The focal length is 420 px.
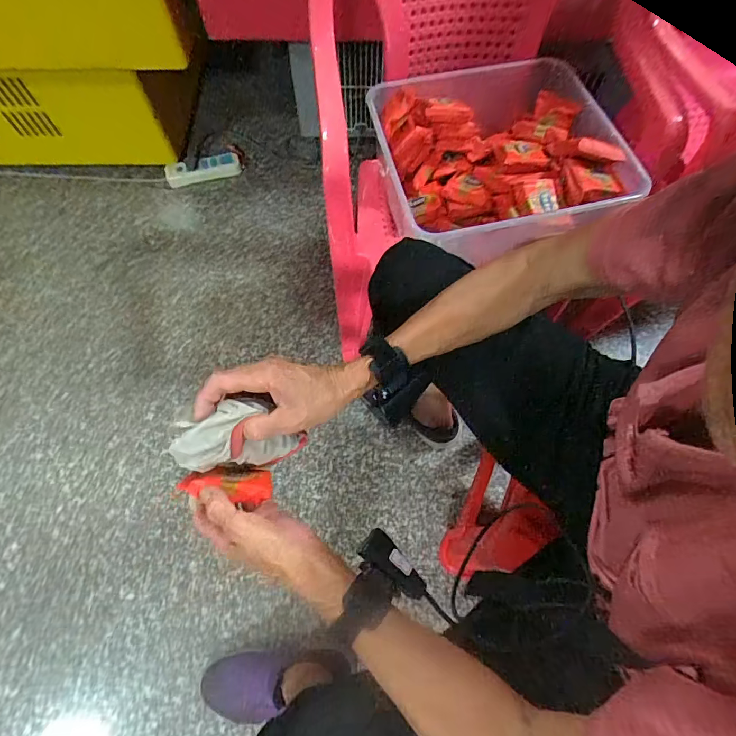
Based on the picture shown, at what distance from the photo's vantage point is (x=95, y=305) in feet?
3.294

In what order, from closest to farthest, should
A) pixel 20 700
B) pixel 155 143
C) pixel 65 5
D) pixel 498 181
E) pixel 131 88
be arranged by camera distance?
1. pixel 498 181
2. pixel 20 700
3. pixel 65 5
4. pixel 131 88
5. pixel 155 143

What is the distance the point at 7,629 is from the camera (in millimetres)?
747

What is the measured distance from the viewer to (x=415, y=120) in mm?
626

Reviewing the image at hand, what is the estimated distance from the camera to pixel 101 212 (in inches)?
44.17

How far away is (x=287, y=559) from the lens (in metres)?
0.368

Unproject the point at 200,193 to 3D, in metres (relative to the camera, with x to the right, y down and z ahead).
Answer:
(-0.455, -0.474, 1.136)

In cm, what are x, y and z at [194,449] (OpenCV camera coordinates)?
(-15.2, 7.1, 36.7)

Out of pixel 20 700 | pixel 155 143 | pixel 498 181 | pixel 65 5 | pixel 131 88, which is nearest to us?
pixel 498 181

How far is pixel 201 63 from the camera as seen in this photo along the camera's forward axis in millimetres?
943

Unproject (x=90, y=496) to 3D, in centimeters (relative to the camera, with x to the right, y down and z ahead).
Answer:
(-54.5, 25.3, 82.1)

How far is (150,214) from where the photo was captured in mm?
1114

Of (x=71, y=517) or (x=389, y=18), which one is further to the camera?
(x=71, y=517)

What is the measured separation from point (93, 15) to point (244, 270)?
0.556 m

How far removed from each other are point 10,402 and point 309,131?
101.3 centimetres

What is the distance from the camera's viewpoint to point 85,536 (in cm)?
79.5

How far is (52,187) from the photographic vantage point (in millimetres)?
1150

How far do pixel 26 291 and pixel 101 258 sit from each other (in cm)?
18.5

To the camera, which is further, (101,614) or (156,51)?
(156,51)

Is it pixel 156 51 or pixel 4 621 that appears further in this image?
pixel 156 51

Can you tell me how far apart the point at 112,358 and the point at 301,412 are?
772mm

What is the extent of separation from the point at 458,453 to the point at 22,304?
1075 mm

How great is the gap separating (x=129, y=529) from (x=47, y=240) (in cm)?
79.5
